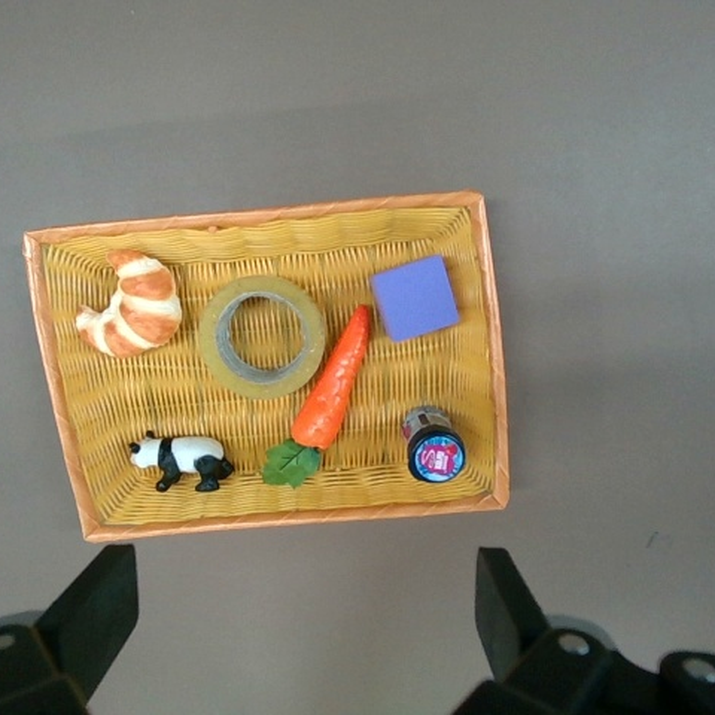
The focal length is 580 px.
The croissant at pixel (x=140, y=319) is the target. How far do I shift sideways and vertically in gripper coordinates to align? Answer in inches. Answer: Left: 6.6 in and up: 2.8 in.
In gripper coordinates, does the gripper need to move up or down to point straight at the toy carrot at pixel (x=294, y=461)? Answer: Down.
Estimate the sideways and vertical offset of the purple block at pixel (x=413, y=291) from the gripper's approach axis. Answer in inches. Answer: Right: 2.7 in and up: 3.7 in.
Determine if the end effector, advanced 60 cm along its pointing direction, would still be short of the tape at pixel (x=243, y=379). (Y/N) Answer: N.
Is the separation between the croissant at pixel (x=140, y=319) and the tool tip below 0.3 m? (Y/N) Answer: N.
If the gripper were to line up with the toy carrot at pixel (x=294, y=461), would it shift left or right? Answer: Left.
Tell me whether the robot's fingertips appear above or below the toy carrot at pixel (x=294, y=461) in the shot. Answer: Below.
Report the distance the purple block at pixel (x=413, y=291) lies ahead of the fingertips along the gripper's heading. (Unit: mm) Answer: Approx. 336 mm.
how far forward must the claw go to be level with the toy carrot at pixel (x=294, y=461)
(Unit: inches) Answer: Approx. 14.8 in.
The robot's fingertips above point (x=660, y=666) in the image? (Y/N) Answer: Y.
